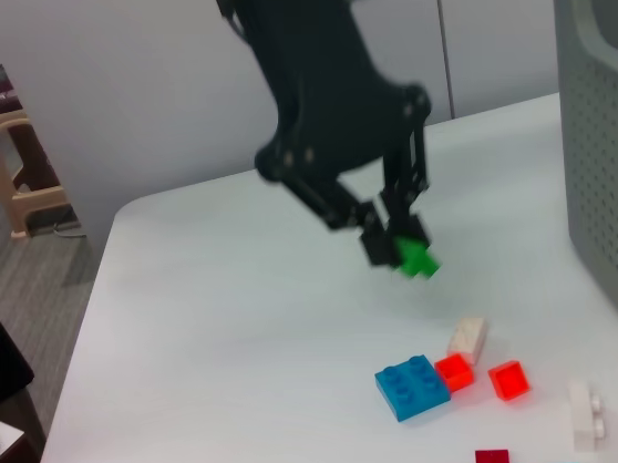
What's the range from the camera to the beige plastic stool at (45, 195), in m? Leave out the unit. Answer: 2.196
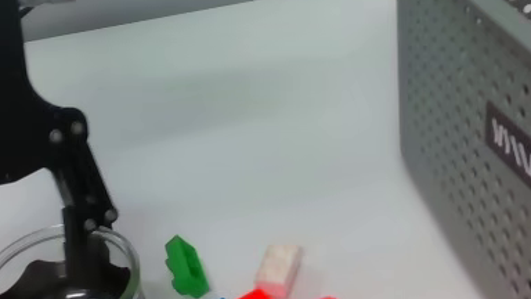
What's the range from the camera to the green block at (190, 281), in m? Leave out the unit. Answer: 0.423
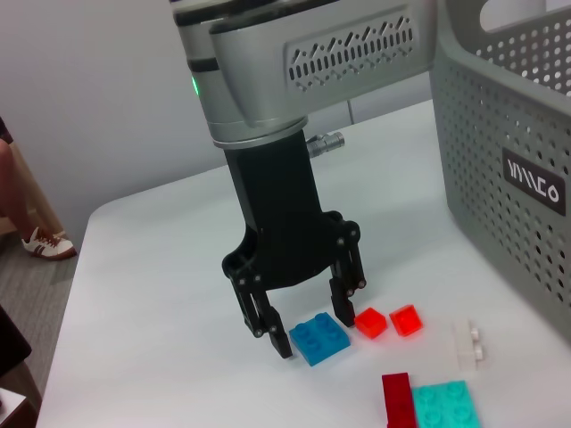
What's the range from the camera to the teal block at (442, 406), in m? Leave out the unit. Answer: 0.303
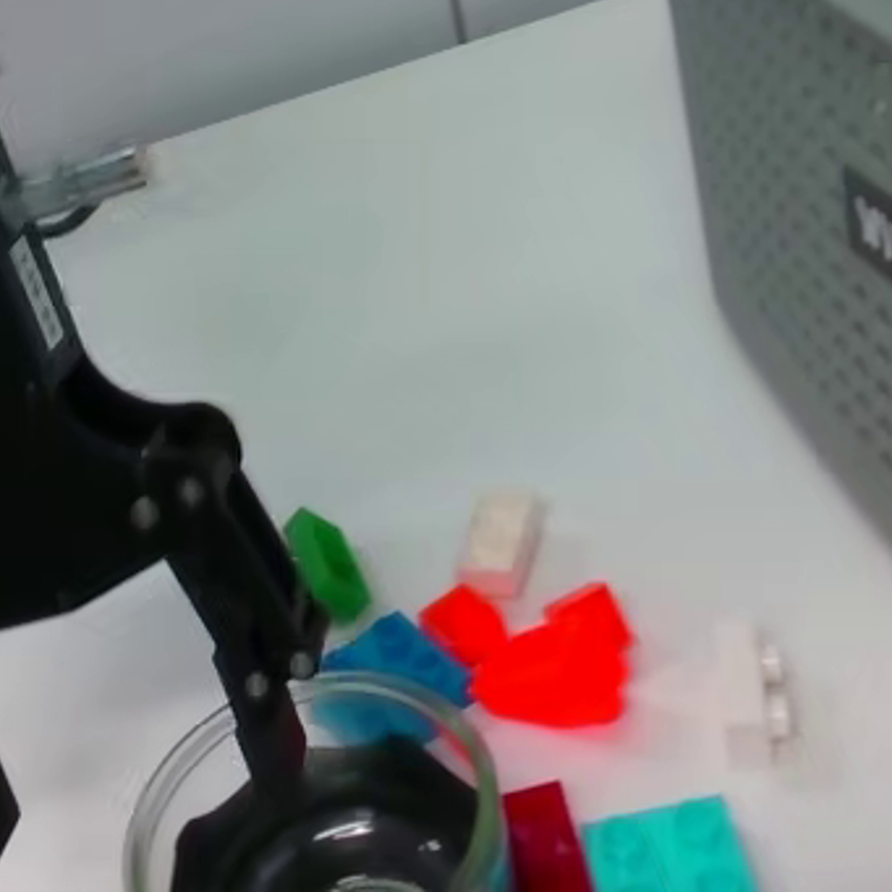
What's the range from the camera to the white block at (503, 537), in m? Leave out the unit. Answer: 0.421
